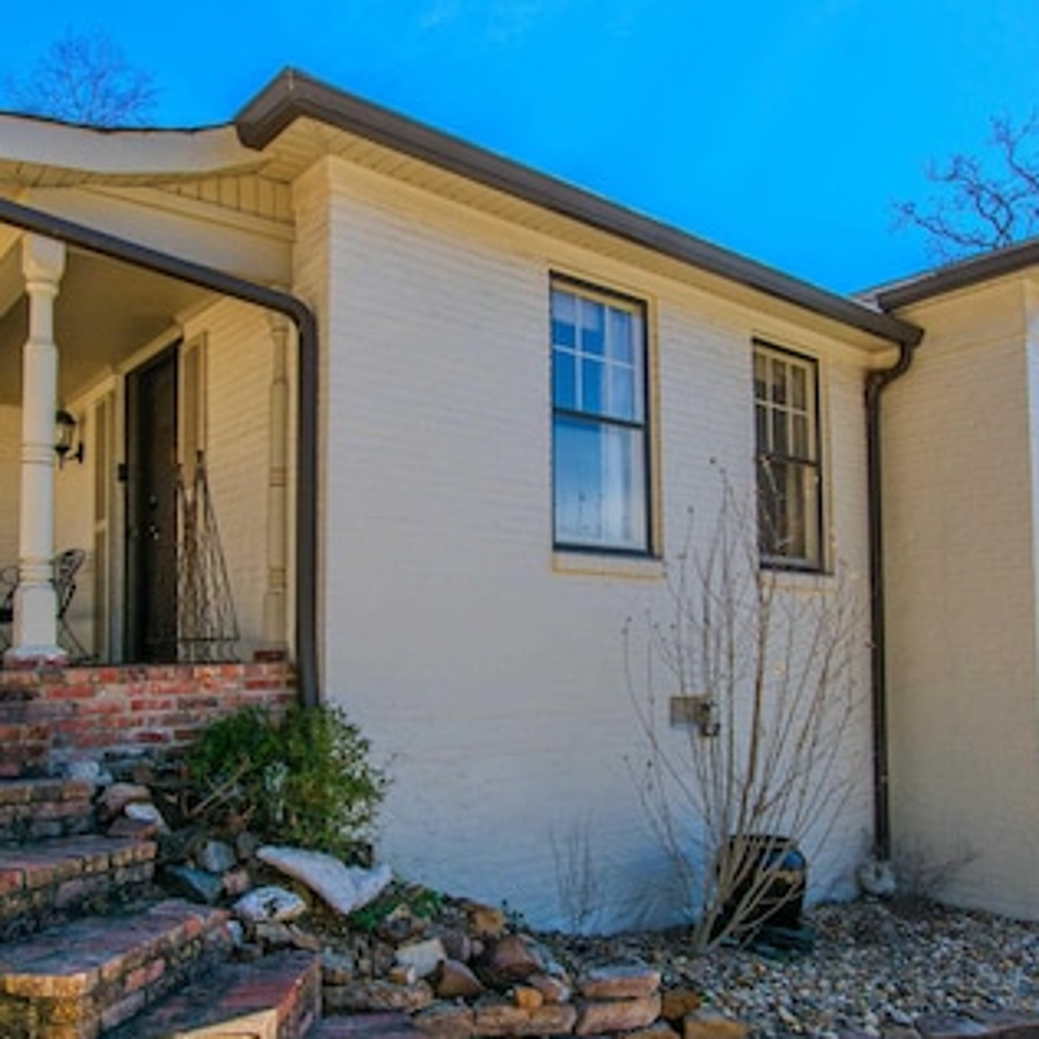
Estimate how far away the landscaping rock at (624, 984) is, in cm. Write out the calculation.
Endpoints: (577, 982), (661, 982)
Real size ≈ 35.4 cm
Size in pixels = 661 - 577 = 84 px
Focal length ≈ 1030 px
Depth = focal length × real size / size in pixels = 1030 × 35.4 / 84 = 434.1 cm
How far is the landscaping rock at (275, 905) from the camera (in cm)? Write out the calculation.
Endpoints: (232, 905), (308, 905)
Real size ≈ 30.2 cm
Size in pixels = 308 - 232 = 76 px
Depth = focal length × real size / size in pixels = 1030 × 30.2 / 76 = 409.3 cm
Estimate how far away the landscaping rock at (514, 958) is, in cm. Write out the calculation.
Endpoints: (475, 961), (545, 961)
Real size ≈ 29.7 cm
Size in pixels = 545 - 475 = 70 px
Depth = focal length × real size / size in pixels = 1030 × 29.7 / 70 = 437.0 cm
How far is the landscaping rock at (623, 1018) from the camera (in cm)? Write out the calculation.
Endpoints: (578, 1020), (660, 1011)
Real size ≈ 34.4 cm
Size in pixels = √((660 - 578)² + (1020 - 1011)²) = 82 px
Depth = focal length × real size / size in pixels = 1030 × 34.4 / 82 = 432.1 cm
